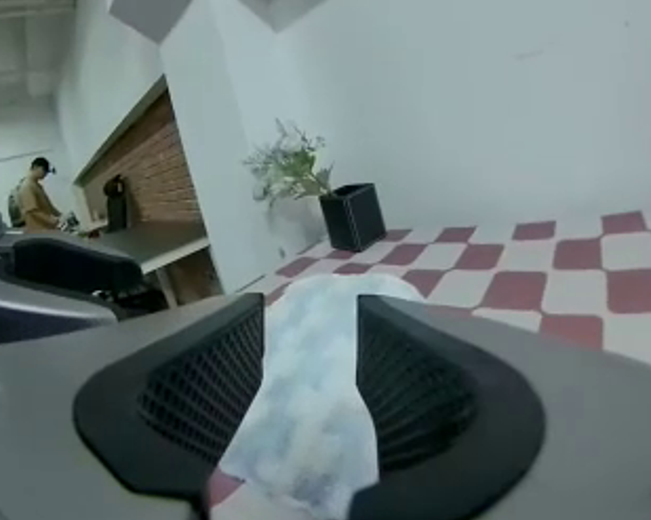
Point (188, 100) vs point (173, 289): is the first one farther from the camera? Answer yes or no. No.
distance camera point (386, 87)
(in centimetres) 61.1 centimeters.
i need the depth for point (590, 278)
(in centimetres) 34.0 centimeters.
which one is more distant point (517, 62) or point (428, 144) Point (428, 144).
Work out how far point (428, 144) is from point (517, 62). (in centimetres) 24.0 centimeters.
